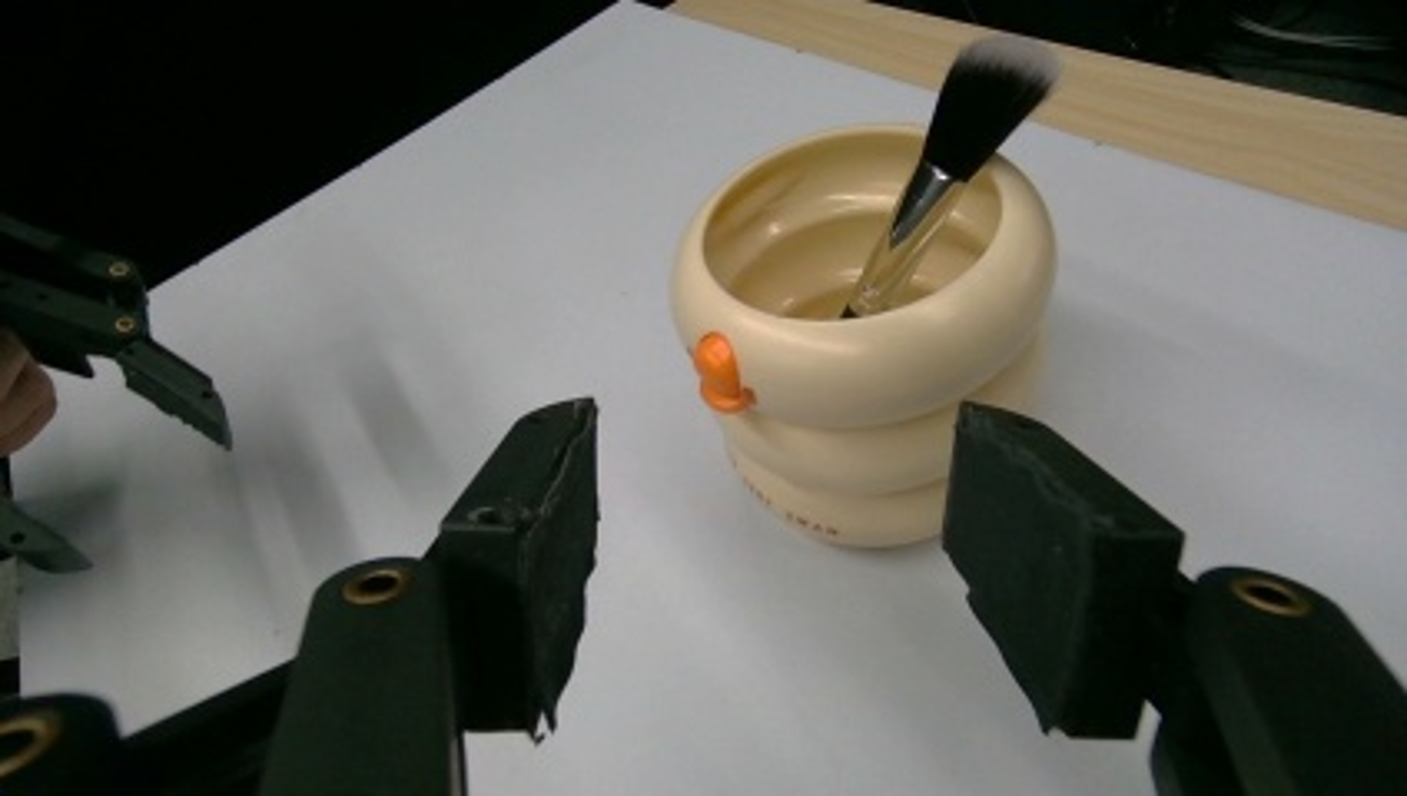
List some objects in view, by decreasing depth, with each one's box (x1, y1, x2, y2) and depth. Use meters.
1. cream ceramic pot: [670, 126, 1055, 547], 0.180 m
2. makeup brush: [843, 33, 1059, 318], 0.171 m

